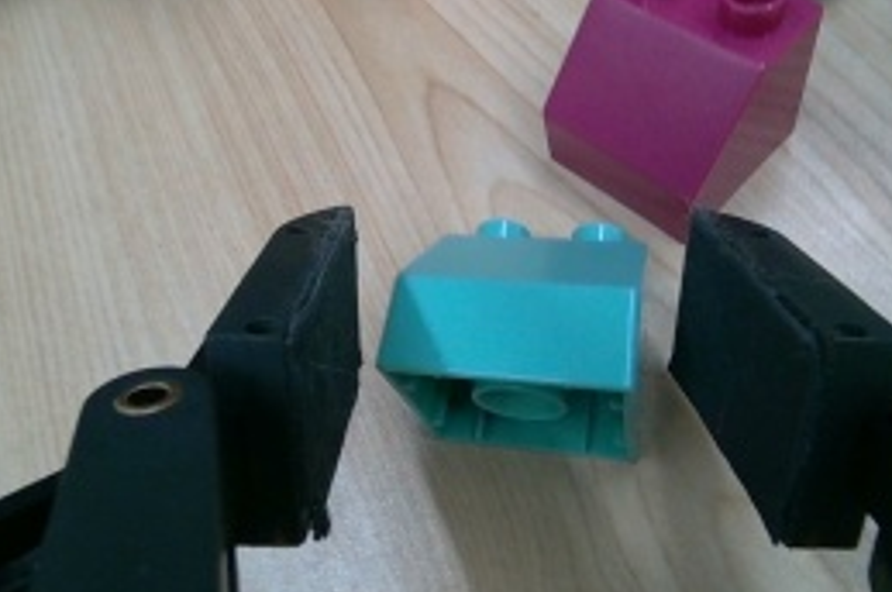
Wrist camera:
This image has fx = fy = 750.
need width of the teal block at 507,342
Measure in millimetres. Roughly is fine.
31
Say which is nearer to the lens: the magenta block at 673,108 or the teal block at 507,342.
teal block
